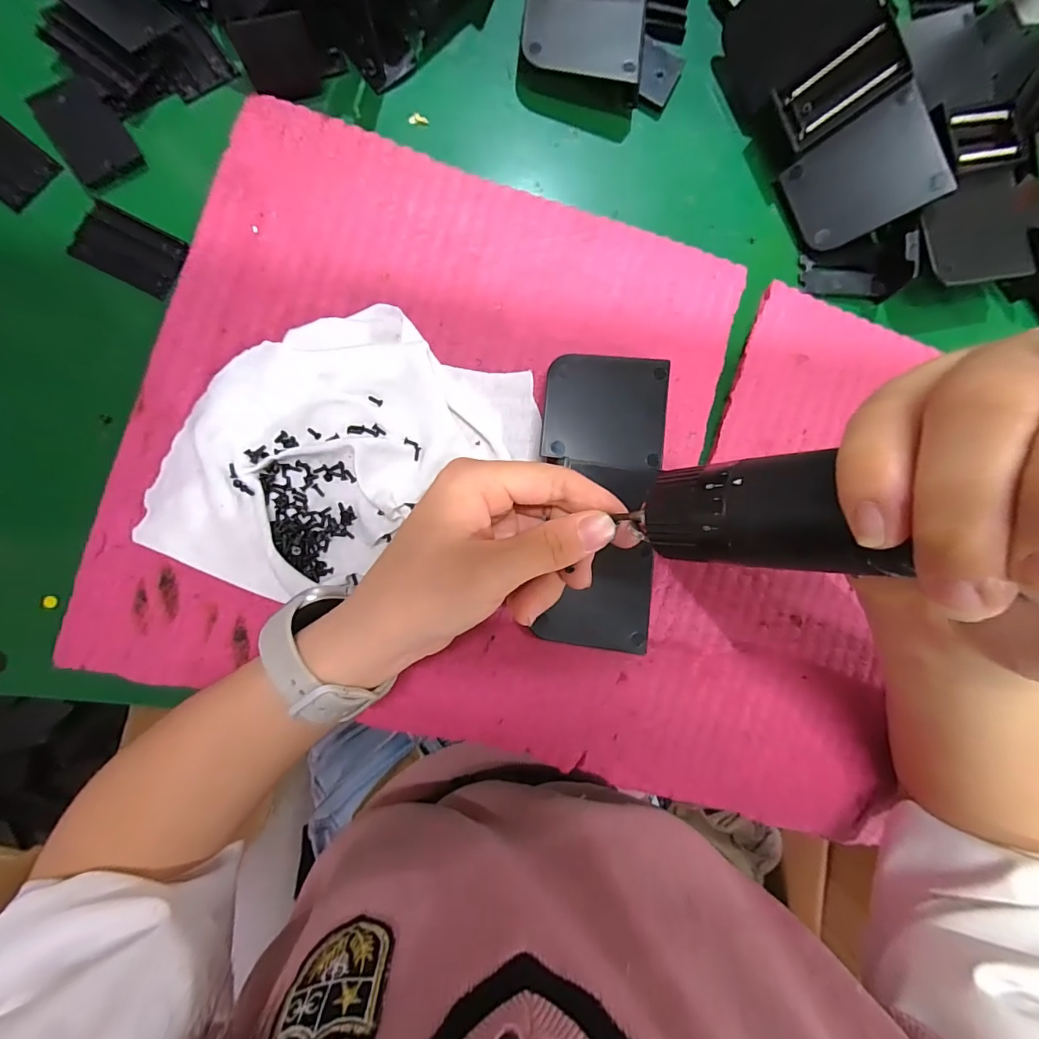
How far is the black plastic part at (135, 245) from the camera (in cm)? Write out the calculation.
Edge pixels: (79, 225), (179, 275)
Actual span: about 6.2 cm
Span in the image = sqrt((179 - 79)^2 + (275 - 225)^2) = 112 px
Focal length: about 460 px
Depth = focal length * actual span / span in the image = 460 * 6.2 / 112 = 25.5 cm
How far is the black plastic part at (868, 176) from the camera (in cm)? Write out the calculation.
Edge pixels: (787, 208), (935, 134)
Actual span: about 9.8 cm
Span in the image = sqrt((935 - 787)^2 + (208 - 134)^2) = 165 px
Depth = focal length * actual span / span in the image = 460 * 9.8 / 165 = 27.3 cm
